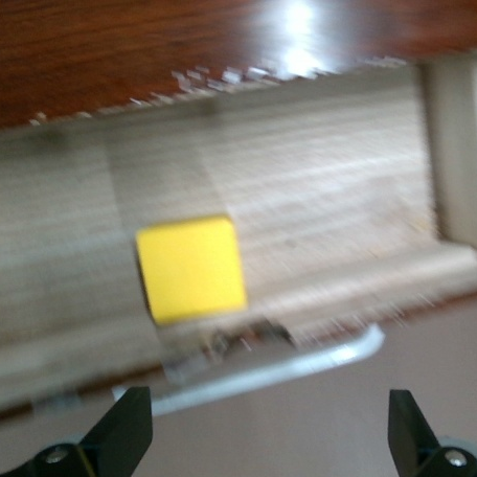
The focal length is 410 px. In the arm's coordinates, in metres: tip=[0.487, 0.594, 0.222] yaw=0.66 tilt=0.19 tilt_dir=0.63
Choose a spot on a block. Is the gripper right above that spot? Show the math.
Block: at (191, 268)
Where the gripper would land: (259, 350)
Offset right in the picture ≈ -0.035 m
Offset up in the picture ≈ 0.043 m
Picture right, in the arm's axes = (cos(yaw), sin(yaw)) = (cos(0.66), sin(0.66)) = (0.790, 0.613)
Picture up, in the arm's axes = (-sin(yaw), cos(yaw)) = (-0.613, 0.790)
Move = offset right × picture right + offset up × picture up = -0.035 × (0.790, 0.613) + 0.043 × (-0.613, 0.790) = (-0.054, 0.013) m
New position = tip + move = (0.487, 0.594) + (-0.054, 0.013) = (0.433, 0.607) m
Length of the move = √((-0.054)² + 0.013²) = 0.056 m
Lined up (within 0.02 m)? 0.056 ≥ 0.02, so no
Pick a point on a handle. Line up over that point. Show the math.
Handle: at (277, 366)
Where the gripper would land: (259, 350)
Offset right in the picture ≈ 0.014 m
Offset up in the picture ≈ -0.023 m
Picture right, in the arm's axes = (cos(yaw), sin(yaw)) = (cos(0.66), sin(0.66)) = (0.790, 0.613)
Picture up, in the arm's axes = (-sin(yaw), cos(yaw)) = (-0.613, 0.790)
Move = offset right × picture right + offset up × picture up = 0.014 × (0.790, 0.613) + (-0.023) × (-0.613, 0.790) = (0.025, -0.010) m
New position = tip + move = (0.487, 0.594) + (0.025, -0.010) = (0.512, 0.584) m
Length of the move = √(0.025² + (-0.010)²) = 0.027 m
Lined up already (within 0.02 m)? 0.027 ≥ 0.02, so no
